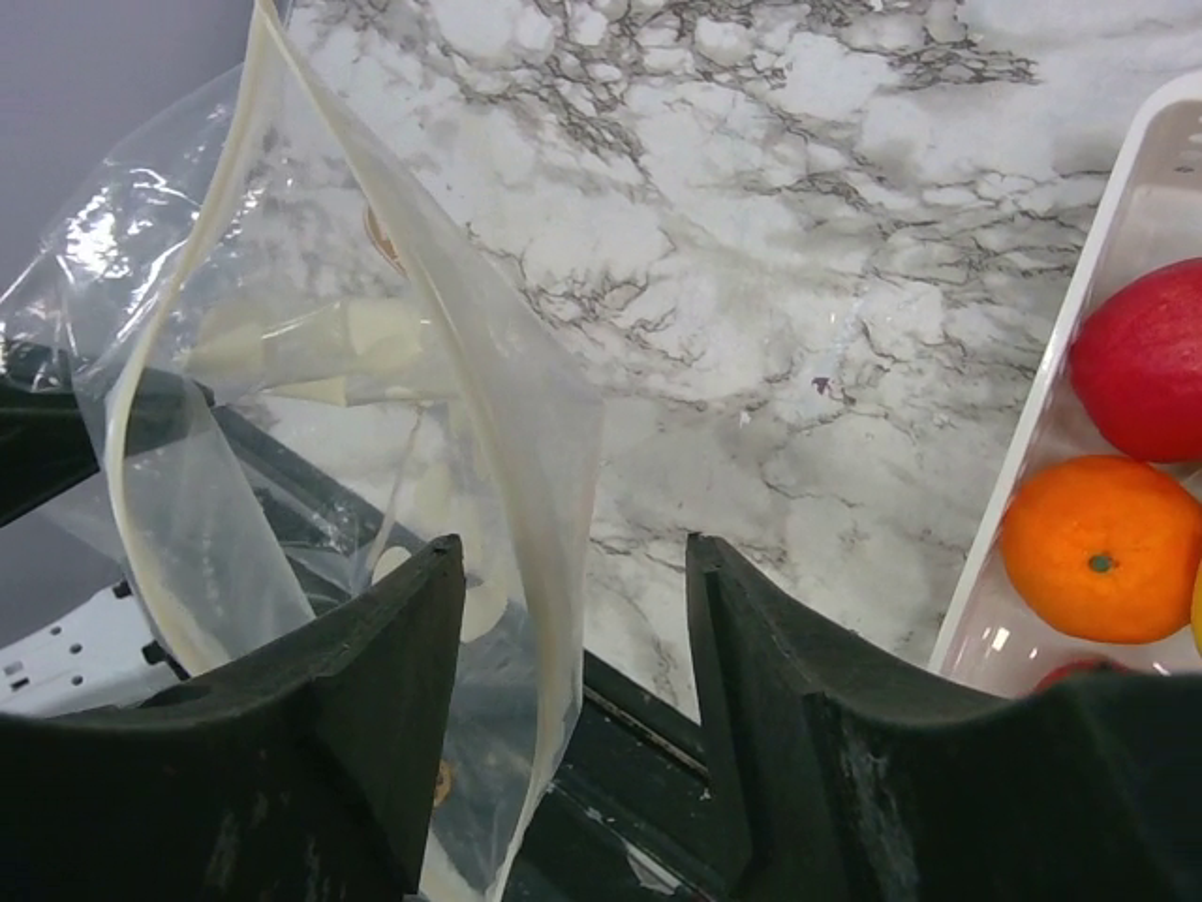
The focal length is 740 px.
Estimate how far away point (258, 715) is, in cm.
6.3
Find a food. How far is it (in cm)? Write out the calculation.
Pixel: (1137, 352)
Edges: (1135, 282), (1135, 457)
Span in pixels = 457 - 282 = 175 px
Real span: about 6.7 cm
Distance = focal length * real span / span in pixels = 740 * 6.7 / 175 = 28.3 cm
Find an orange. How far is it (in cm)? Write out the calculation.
Pixel: (1099, 534)
Edges: (1101, 457), (1101, 641)
Span in pixels = 641 - 457 = 184 px
Real span: about 7.1 cm
Distance = focal length * real span / span in pixels = 740 * 7.1 / 184 = 28.6 cm
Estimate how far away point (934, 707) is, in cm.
3.9
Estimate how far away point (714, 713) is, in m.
0.109
